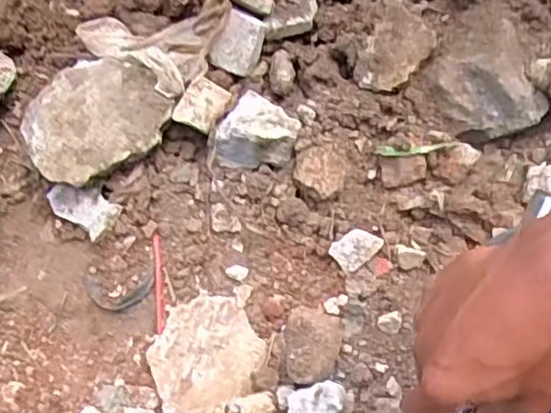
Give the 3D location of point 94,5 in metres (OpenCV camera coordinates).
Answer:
(-0.259, -0.288, 0.893)

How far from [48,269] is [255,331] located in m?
0.311

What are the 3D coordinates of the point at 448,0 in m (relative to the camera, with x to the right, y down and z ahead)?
(0.232, -0.277, 0.833)

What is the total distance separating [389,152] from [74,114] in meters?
0.418

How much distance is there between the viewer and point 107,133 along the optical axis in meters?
0.827

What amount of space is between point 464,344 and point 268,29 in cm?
67.3

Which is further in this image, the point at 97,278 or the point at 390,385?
the point at 97,278

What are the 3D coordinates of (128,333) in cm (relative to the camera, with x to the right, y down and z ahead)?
(-20.6, 17.8, 86.7)

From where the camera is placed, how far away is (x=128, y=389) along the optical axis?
2.715 ft

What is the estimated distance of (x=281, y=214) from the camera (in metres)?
0.873

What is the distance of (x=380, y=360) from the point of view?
2.581 ft

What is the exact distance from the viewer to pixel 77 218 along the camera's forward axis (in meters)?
0.854

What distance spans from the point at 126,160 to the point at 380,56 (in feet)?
1.228

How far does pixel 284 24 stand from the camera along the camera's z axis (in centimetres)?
91.0

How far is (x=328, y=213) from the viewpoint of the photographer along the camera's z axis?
86.9 cm

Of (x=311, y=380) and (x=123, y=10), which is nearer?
(x=311, y=380)

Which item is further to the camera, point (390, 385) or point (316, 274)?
point (316, 274)

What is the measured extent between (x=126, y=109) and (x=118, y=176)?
95mm

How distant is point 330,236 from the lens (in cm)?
85.5

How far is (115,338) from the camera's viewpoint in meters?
0.869

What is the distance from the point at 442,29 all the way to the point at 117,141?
0.455 meters
